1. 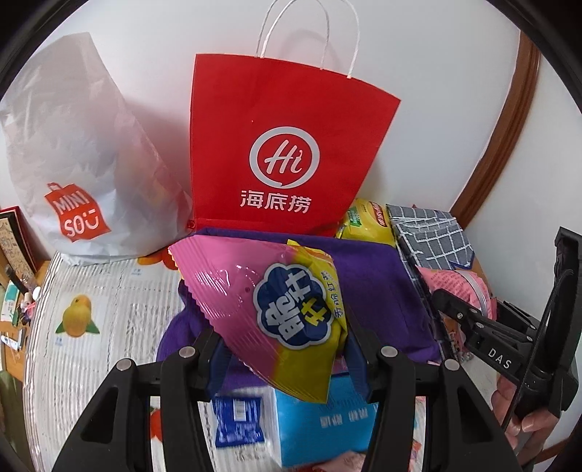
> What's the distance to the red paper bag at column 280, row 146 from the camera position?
9.2 in.
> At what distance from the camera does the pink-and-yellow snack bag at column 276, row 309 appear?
3.5 in.
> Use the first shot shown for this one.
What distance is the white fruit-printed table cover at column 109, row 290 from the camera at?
9.3 in.
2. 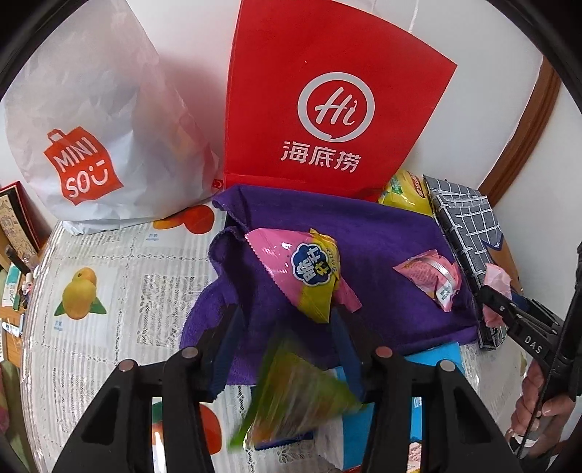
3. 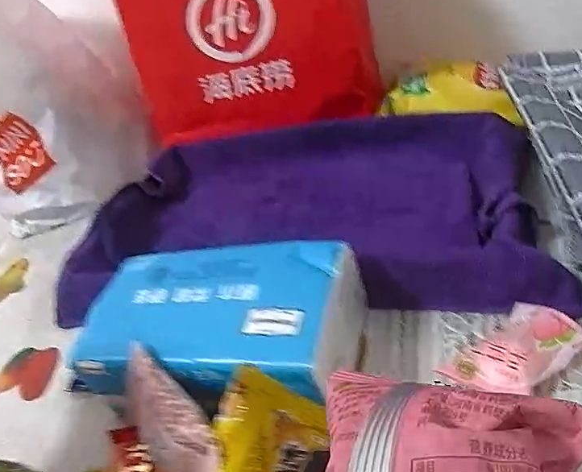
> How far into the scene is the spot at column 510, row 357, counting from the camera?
8.2 in.
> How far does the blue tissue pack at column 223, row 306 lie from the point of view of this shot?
9.6 in.
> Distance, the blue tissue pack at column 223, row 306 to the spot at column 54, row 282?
11.5 in.
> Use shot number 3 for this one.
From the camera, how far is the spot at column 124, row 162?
20.9 in.
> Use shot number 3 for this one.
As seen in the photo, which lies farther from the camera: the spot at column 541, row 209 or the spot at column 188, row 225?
The spot at column 188, row 225.
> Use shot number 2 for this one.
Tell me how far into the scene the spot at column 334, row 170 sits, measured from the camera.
10.2 in.
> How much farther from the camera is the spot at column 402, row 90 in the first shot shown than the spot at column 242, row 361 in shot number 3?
2.7 in.
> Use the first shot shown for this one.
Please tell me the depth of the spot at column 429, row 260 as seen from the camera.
15.3 in.
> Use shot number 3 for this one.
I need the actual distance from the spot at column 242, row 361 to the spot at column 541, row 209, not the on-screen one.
9.7 in.
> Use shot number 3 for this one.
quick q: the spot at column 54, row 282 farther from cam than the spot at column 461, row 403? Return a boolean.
True
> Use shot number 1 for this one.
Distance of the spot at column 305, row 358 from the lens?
3.4 in.
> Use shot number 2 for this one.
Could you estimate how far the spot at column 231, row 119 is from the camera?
7.6 in.
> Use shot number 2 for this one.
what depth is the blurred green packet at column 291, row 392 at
4.4 in.
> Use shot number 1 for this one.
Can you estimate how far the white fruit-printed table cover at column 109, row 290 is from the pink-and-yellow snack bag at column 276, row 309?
11.2 in.
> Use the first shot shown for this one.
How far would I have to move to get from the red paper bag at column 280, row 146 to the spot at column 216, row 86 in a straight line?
4.0 in.
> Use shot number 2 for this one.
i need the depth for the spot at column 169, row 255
8.9 in.
